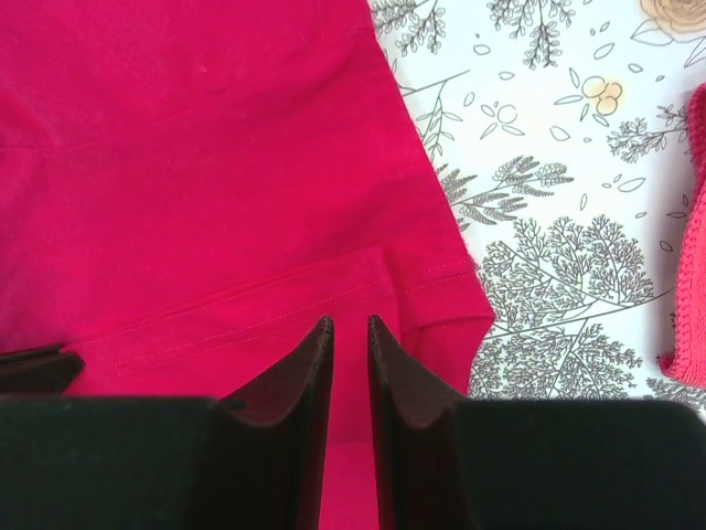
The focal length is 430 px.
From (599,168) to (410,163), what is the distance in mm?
82

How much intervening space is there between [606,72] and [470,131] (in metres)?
0.060

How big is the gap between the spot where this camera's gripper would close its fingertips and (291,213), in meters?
0.075

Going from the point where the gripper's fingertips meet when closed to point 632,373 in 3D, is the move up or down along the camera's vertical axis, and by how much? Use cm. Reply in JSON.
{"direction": "down", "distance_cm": 3.0}

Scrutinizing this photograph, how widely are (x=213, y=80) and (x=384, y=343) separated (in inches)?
5.90

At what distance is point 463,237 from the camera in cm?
19.9

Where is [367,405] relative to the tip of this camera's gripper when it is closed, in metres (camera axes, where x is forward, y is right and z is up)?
(0.066, 0.009, -0.048)

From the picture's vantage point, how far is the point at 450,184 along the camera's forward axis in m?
0.195

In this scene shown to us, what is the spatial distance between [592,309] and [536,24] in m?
0.127

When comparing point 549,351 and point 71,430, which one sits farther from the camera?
point 549,351

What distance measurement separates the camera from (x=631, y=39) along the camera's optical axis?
6.95 inches

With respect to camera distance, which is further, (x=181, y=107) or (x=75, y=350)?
(x=75, y=350)

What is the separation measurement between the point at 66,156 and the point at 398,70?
16.3 cm

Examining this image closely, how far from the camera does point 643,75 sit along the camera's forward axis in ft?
0.586

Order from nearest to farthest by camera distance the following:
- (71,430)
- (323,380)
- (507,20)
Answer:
(71,430) < (323,380) < (507,20)

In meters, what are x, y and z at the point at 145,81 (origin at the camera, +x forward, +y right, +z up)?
(0.195, -0.095, 0.086)

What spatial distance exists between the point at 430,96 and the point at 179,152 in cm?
11.8

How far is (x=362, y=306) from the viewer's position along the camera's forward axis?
206mm

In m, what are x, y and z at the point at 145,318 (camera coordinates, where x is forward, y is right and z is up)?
(0.220, -0.106, -0.025)

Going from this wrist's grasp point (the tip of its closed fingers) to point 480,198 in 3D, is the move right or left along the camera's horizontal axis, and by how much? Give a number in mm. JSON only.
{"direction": "right", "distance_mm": 59}

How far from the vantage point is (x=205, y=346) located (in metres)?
0.218

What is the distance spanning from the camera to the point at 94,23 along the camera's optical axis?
190 millimetres

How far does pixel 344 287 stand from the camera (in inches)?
8.11

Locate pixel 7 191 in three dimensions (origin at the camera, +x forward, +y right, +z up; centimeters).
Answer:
(21.5, -17.3, 3.9)

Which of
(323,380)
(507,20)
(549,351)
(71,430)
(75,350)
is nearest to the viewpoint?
(71,430)

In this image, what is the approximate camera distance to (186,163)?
0.667ft

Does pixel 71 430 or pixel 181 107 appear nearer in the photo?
pixel 71 430
